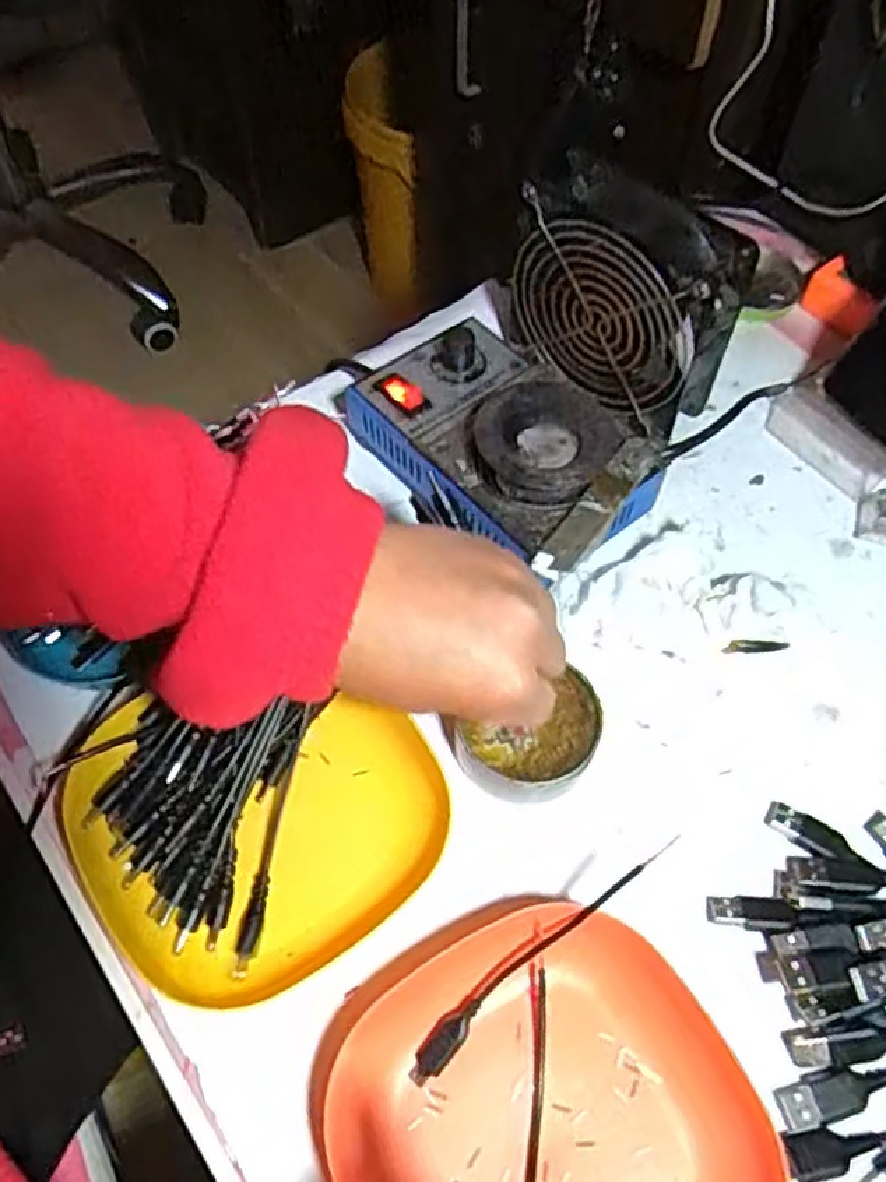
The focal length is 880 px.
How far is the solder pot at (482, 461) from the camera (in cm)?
46.2
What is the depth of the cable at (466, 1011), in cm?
33.4
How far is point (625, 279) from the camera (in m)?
0.451
